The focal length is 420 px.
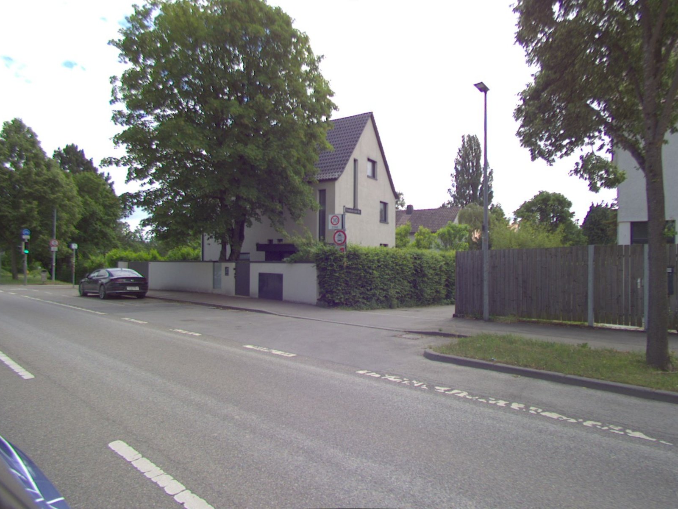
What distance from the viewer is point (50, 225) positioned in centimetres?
3549

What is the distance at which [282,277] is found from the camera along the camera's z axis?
691 inches

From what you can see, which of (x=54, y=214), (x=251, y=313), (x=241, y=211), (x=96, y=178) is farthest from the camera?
(x=96, y=178)

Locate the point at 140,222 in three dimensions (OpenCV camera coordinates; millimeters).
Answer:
(-9190, -1421, 19986)

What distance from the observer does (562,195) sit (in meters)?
74.0

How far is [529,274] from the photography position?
35.4 ft

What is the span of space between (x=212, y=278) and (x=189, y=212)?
420 cm

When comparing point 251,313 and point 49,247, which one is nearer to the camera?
point 251,313

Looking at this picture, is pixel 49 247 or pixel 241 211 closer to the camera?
pixel 241 211

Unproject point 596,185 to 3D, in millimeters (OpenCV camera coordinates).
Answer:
(5890, -1540, 9436)

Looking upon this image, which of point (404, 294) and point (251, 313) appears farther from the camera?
point (404, 294)

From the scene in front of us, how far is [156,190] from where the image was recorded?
21.6 m

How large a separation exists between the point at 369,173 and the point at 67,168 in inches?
1645

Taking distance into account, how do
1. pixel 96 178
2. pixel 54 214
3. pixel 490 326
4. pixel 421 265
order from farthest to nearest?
pixel 96 178
pixel 54 214
pixel 421 265
pixel 490 326

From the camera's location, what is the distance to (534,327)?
10080 millimetres

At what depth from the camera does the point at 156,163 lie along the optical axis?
66.9ft

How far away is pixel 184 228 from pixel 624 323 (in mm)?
16523

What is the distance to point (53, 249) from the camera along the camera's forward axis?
35.2 m

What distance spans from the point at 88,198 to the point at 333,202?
1483 inches

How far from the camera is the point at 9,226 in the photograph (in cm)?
3330

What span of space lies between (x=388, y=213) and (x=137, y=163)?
16.4 m

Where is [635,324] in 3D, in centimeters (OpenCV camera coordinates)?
(662, 152, 918)

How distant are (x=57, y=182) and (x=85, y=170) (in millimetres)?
19636
